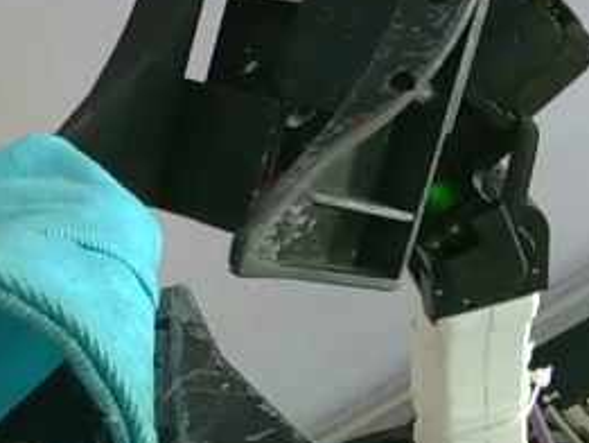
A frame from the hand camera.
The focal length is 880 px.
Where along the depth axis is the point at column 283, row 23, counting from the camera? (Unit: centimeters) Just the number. 32.0
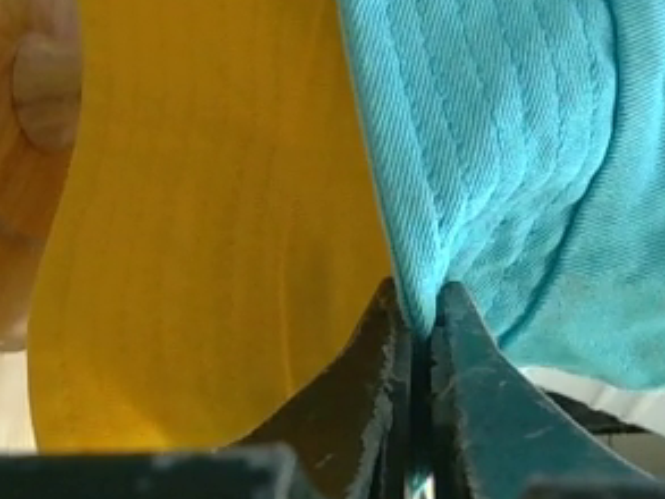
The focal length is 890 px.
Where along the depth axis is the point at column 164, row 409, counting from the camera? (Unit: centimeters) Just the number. 16.6
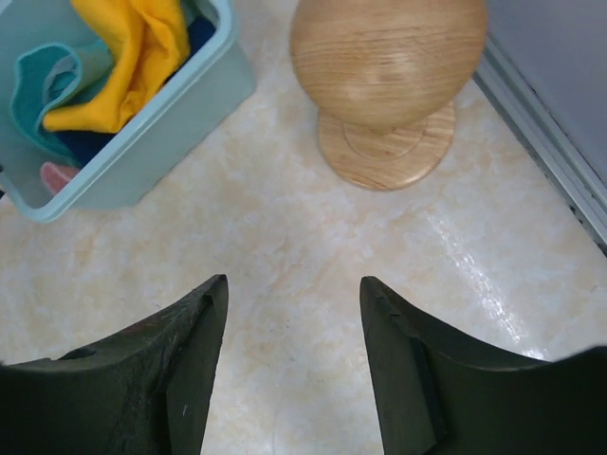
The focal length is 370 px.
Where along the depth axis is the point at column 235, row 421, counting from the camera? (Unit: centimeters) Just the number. 46.5
